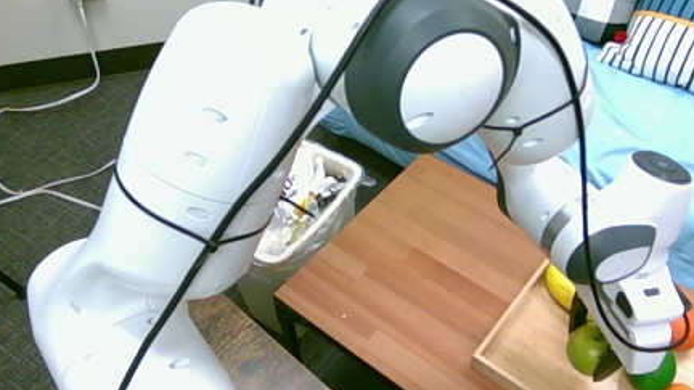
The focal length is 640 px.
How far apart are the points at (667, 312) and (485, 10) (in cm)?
50.9
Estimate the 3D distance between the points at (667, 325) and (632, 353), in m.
0.06
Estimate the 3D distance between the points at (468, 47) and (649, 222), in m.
0.42
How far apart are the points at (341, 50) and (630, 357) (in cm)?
58.6
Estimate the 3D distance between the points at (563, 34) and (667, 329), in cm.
44.7
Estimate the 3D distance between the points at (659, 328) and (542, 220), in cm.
19.6
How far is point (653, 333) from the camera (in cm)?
74.1
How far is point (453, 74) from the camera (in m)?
0.36
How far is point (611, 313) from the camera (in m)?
0.81
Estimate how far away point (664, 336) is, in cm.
74.3
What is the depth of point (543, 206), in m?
0.71
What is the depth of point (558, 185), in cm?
71.6
